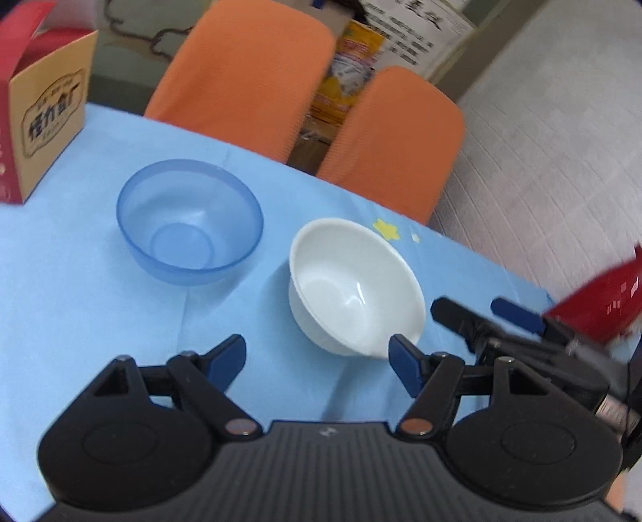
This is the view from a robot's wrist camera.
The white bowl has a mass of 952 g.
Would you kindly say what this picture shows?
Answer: It shows a black gripper over a table with a light blue cover, on which there are a translucent blue bowl and a white bowl.
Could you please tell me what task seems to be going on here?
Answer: The robot gripper appears to be getting ready to handle the bowls on the table.
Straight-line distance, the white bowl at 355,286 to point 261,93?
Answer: 55 cm.
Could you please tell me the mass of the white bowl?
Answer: 952 g
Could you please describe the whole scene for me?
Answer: A translucent blue bowl and a white bowl sit on a table with a light blue covering, with a red and tan box at the left. Two orange chairs stand behind the table, near a yellow packet and a pale textured floor. Black gripper parts with blue tips fill the bottom of the view, and a shiny red object is at the right edge.
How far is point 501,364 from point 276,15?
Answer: 74 cm.
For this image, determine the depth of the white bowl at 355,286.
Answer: 26 cm.
